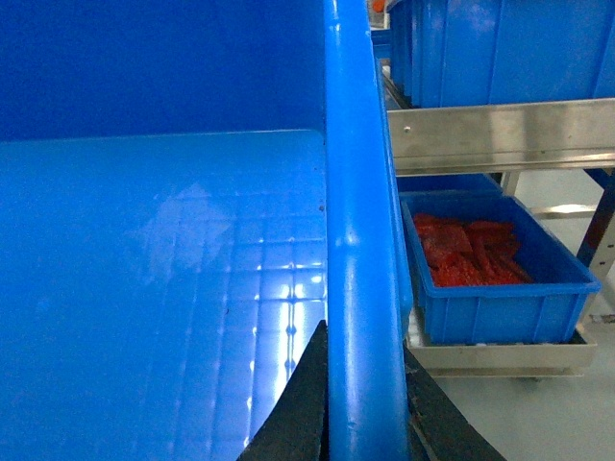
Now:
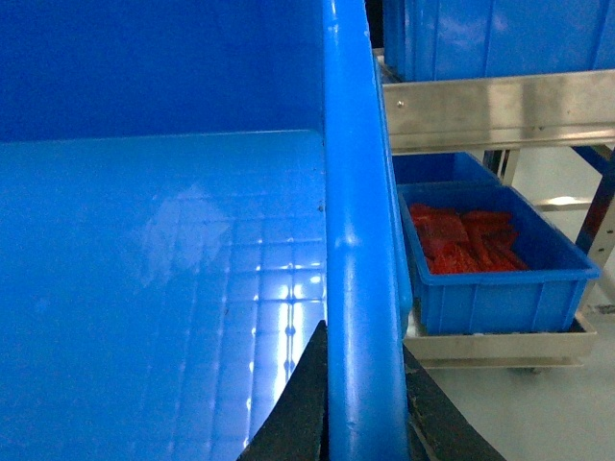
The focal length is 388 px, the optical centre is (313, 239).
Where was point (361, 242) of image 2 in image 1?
moved
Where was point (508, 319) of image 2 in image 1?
[511, 330]
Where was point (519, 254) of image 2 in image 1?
[521, 264]
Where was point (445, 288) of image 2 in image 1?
[449, 300]
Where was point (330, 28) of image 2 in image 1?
moved
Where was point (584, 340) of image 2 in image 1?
[585, 351]
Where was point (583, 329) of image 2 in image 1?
[584, 341]
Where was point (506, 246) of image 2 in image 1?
[509, 256]
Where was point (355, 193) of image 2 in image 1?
moved
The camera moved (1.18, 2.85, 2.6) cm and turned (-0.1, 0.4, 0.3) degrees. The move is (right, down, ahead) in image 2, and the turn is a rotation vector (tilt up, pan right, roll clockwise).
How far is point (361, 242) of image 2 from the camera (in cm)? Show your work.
In image 1: it moved, so can't triangulate
Estimated depth ≈ 8.8 cm
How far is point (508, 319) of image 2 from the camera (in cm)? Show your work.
In image 1: (511, 330)
Lens distortion: small
Without the rotation = (511, 330) rotated by (0.1, -0.4, -0.3) degrees = (508, 328)
Parallax in y = 328 - 319 = 9 px, too small to triangulate
Estimated depth ≈ 94.8 cm
